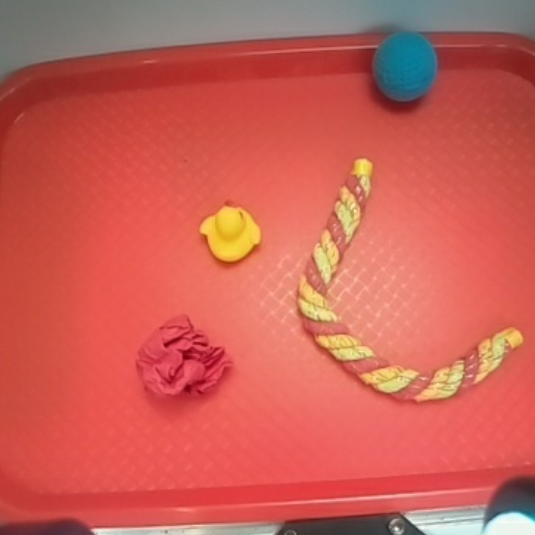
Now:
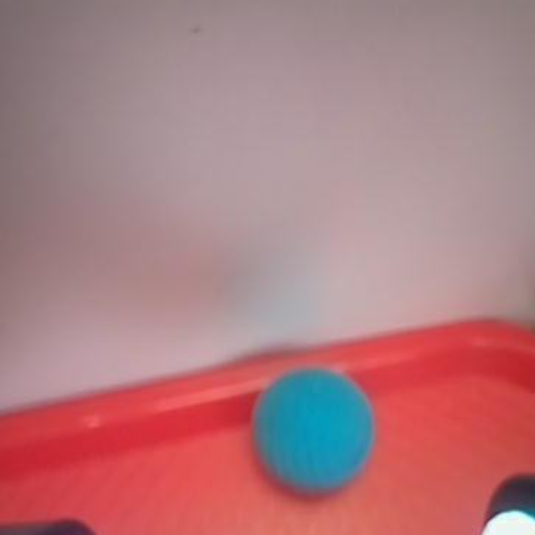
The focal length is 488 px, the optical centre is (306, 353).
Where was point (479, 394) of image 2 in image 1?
[504, 80]
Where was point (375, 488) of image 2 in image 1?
[431, 112]
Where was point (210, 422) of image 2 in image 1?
[349, 62]
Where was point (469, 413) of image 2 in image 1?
[494, 89]
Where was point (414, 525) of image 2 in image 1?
[448, 133]
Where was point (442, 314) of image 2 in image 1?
[493, 28]
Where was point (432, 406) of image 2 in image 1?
[474, 80]
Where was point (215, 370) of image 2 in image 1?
[357, 34]
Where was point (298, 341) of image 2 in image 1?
[406, 24]
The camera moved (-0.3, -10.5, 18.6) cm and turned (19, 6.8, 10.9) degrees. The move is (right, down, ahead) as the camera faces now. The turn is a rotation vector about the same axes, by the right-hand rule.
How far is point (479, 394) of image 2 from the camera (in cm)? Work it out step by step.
Match in image 1: (504, 80)
Lens distortion: too large to triangulate
Depth by eye ≈ 19.6 cm
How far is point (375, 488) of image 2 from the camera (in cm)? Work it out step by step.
Match in image 1: (431, 112)
Lens distortion: too large to triangulate
Depth by eye ≈ 17.5 cm
